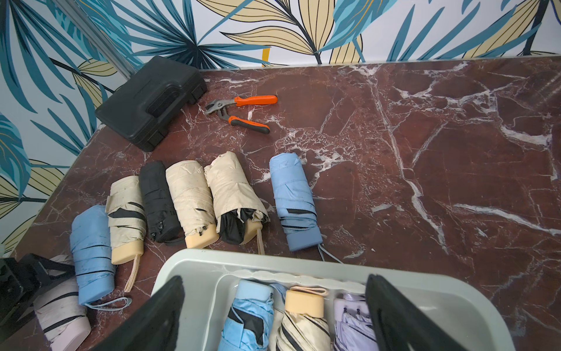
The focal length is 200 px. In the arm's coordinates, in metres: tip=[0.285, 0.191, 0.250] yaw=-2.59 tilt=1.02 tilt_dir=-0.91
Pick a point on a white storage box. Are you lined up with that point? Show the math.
White storage box: pixel (212, 261)
Spot straight below the gripper: (304, 296)
Offset right in the picture ≈ -0.082 m
Offset up in the picture ≈ 0.027 m
Picture right, in the arm's axes = (cos(yaw), sin(yaw)) = (cos(-2.59), sin(-2.59)) = (-0.852, -0.524)
Picture up, in the arm's axes = (-sin(yaw), cos(yaw)) = (0.524, -0.852)
Move = offset right × picture right + offset up × picture up = -0.082 × (-0.852, -0.524) + 0.027 × (0.524, -0.852) = (0.084, 0.020) m
Goal = tip + move = (0.285, 0.191) + (0.084, 0.020) = (0.369, 0.211) m
Distance to move = √(0.084² + 0.020²) = 0.086 m
Lined up (within 0.02 m)? 0.086 ≥ 0.02, so no
